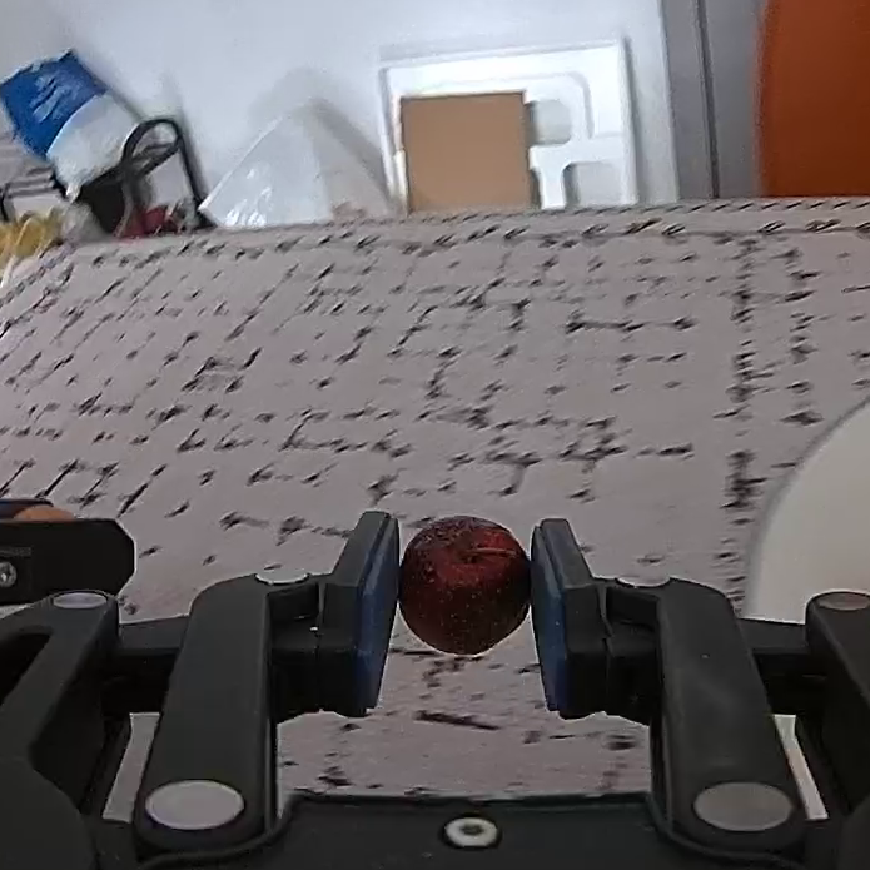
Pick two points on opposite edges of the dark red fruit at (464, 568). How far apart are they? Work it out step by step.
Physical size ≈ 1.9 cm
Endpoints: (464, 517), (464, 654)
Size in the image = 654 − 517 = 137 px
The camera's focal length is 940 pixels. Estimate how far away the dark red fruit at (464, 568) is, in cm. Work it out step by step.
Depth = focal length × physical size ÷ size in the image = 940 × 1.9 ÷ 137 = 13.0 cm
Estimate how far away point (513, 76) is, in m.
1.68
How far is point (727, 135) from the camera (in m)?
1.64
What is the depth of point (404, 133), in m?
1.76
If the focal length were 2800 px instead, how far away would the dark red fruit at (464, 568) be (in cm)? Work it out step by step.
Depth = focal length × physical size ÷ size in the image = 2800 × 1.9 ÷ 137 = 38.8 cm
